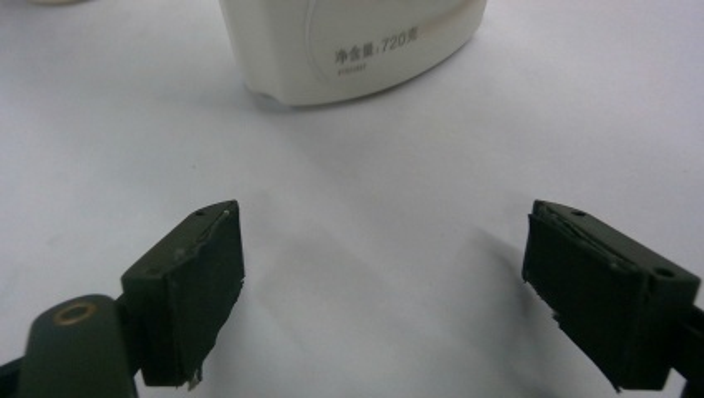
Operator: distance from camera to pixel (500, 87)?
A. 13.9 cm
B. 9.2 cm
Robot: A. 13.9 cm
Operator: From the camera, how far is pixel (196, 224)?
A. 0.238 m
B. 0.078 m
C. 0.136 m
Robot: B. 0.078 m
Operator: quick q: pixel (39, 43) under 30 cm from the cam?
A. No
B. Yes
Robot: B. Yes
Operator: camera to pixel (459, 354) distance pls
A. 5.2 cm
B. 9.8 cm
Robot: B. 9.8 cm
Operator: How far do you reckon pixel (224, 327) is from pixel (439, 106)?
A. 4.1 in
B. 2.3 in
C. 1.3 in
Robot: A. 4.1 in
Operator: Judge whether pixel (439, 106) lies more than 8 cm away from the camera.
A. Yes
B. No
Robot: A. Yes
